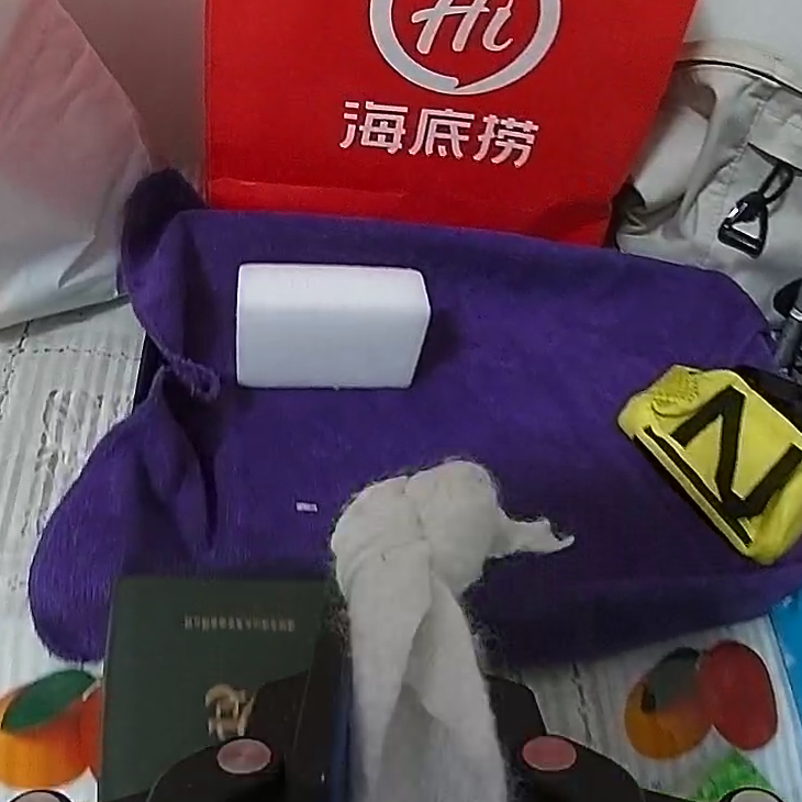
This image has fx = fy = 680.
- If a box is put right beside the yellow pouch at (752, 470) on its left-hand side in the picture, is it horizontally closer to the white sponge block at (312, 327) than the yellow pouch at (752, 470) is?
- yes
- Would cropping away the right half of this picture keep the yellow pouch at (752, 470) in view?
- no
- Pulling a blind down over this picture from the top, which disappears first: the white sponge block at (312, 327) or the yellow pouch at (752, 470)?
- the white sponge block
